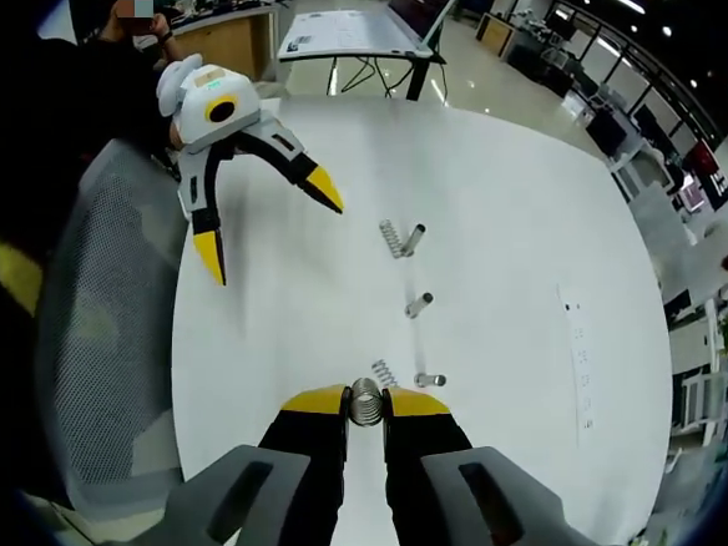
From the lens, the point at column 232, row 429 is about 9.0 inches away.
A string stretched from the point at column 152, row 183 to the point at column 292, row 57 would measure 11.5 inches.
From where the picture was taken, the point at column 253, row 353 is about 10.5 inches away.
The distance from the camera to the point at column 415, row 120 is 18.2 inches.
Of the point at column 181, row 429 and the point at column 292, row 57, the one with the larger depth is the point at column 292, row 57.
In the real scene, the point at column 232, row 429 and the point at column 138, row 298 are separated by 7.7 inches, point to point.
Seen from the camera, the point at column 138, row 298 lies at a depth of 9.4 inches.
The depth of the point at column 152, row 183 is 10.1 inches.
